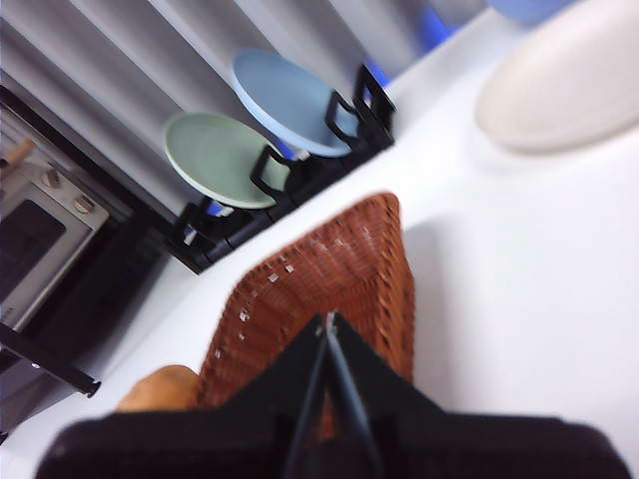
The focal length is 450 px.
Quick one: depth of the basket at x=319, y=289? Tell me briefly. The range from the camera to the basket at x=319, y=289 is 0.43 m.
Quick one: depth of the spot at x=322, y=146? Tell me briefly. The range from the camera to the spot at x=322, y=146 is 0.57 m.
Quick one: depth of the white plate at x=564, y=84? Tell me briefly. The range from the camera to the white plate at x=564, y=84 is 0.41 m.
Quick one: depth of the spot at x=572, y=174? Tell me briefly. The range from the camera to the spot at x=572, y=174 is 0.33 m.
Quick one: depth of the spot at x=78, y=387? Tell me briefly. The range from the camera to the spot at x=78, y=387 is 0.69 m.
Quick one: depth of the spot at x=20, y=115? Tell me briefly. The range from the camera to the spot at x=20, y=115 is 0.81 m.
